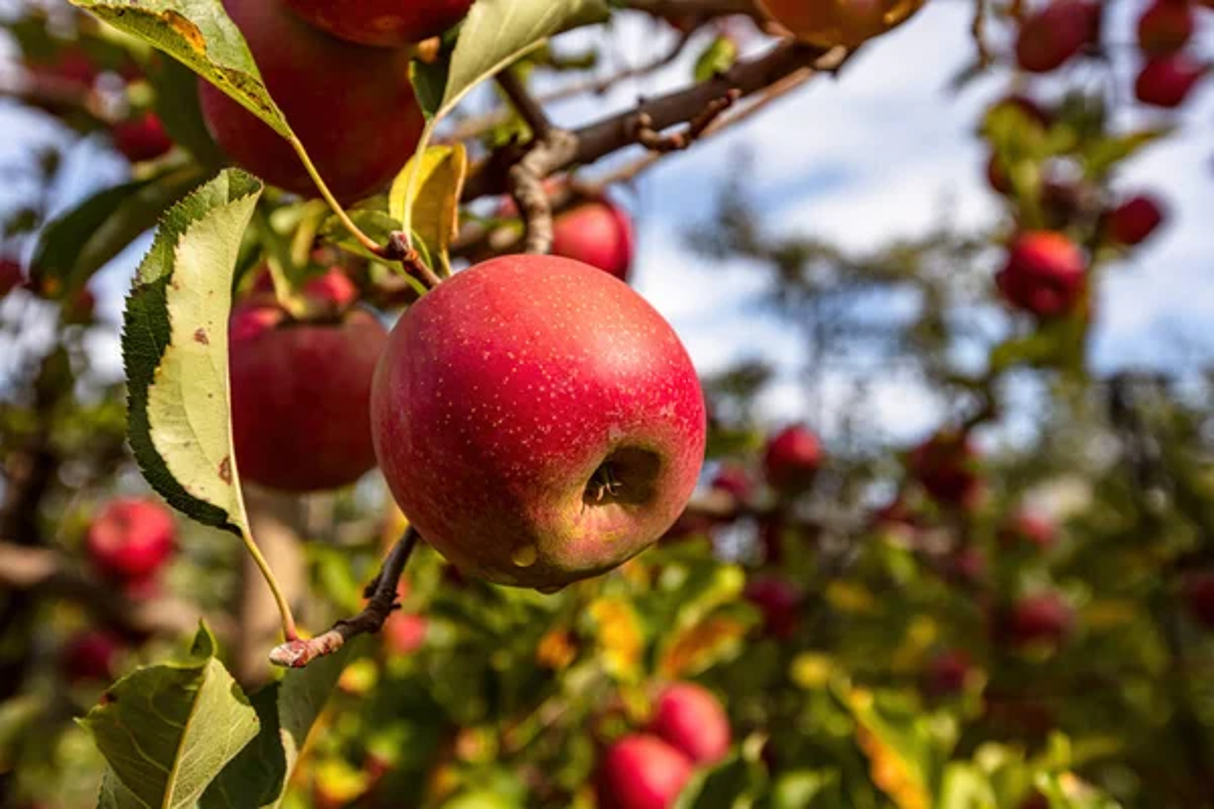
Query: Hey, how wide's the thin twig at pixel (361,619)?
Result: 6 mm
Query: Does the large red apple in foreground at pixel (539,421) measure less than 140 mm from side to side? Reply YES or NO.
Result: YES
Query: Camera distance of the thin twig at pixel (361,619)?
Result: 385 mm
